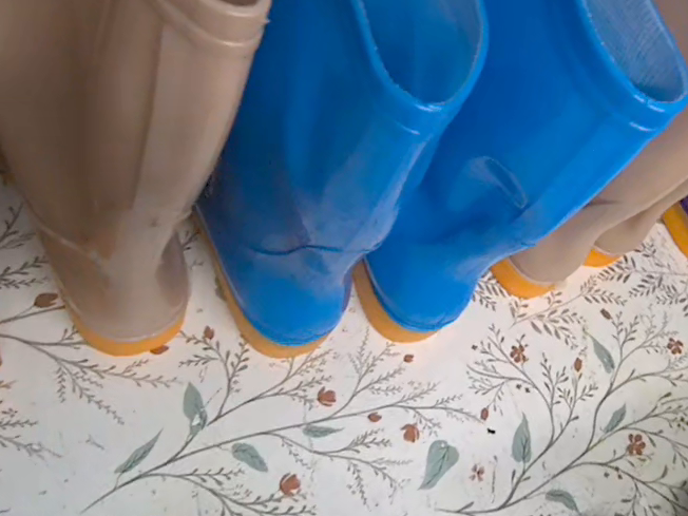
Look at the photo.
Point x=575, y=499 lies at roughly 44.4 cm from the camera.
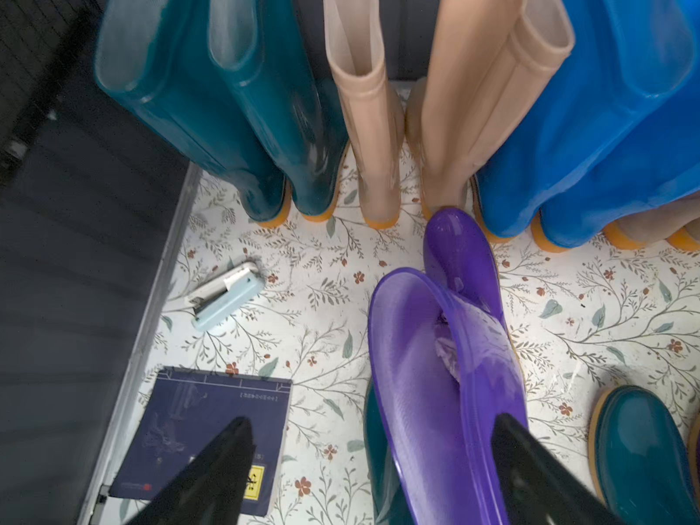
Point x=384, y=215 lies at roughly 39.6 cm from the camera.
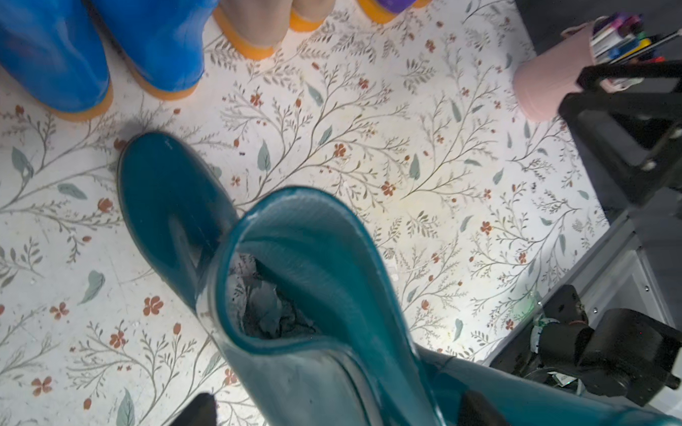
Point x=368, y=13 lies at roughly 43.2 cm from the camera.
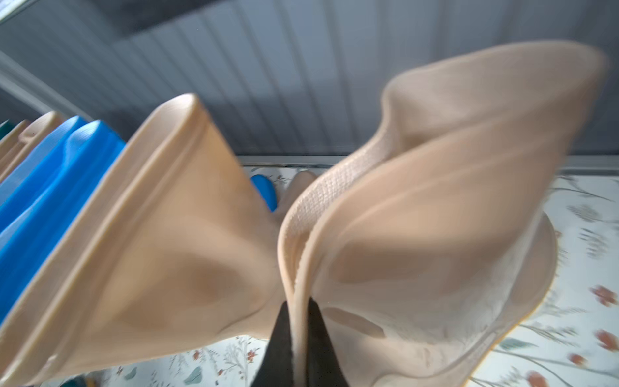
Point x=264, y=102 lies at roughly 38.8 cm from the camera.
